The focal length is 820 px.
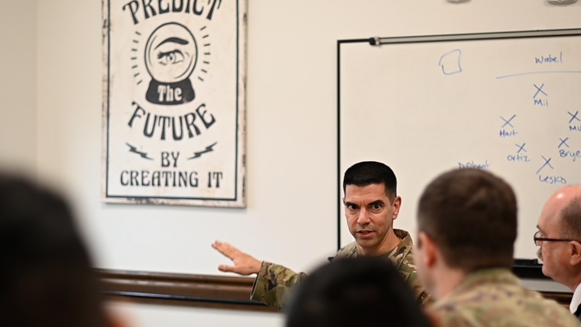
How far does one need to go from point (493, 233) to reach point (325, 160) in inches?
94.7

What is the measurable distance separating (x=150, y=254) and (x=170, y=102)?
0.80 meters

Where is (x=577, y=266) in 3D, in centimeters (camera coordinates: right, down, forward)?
(88, 32, 255)

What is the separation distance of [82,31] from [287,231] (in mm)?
1603

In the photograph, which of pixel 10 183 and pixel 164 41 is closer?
pixel 10 183

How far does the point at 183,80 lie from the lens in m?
4.23

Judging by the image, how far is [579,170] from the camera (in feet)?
11.6

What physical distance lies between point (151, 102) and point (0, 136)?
82 centimetres

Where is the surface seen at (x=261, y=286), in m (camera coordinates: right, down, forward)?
(-0.10, 0.43, 2.89)

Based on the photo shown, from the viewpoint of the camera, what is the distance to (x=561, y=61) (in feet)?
11.7

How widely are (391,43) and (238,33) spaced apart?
0.79 meters

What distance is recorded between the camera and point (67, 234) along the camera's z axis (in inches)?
20.4

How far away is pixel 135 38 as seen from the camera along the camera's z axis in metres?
4.34

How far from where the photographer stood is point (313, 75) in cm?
400

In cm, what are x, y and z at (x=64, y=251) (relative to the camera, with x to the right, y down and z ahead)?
(-14, 6, 52)

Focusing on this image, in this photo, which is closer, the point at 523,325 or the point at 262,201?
the point at 523,325

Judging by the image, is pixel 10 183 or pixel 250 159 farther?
pixel 250 159

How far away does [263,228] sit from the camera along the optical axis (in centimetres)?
408

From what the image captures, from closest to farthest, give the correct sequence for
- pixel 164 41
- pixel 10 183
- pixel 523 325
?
pixel 10 183
pixel 523 325
pixel 164 41

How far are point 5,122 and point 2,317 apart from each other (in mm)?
4084

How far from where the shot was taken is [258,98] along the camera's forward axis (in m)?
4.11

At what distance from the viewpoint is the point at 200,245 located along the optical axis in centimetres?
420

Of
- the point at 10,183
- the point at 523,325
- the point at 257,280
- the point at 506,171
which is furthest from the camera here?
the point at 506,171
